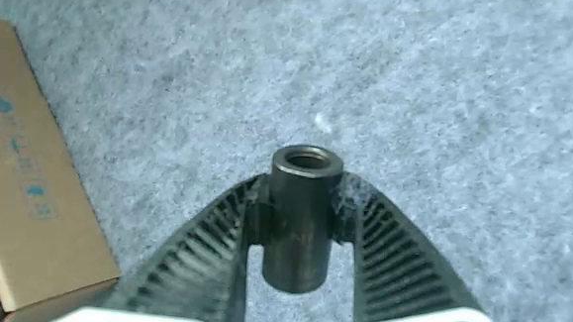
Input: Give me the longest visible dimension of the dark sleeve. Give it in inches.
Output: 1.6
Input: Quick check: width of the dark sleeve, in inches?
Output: 0.7
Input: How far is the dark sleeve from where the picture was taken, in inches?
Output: 4.4
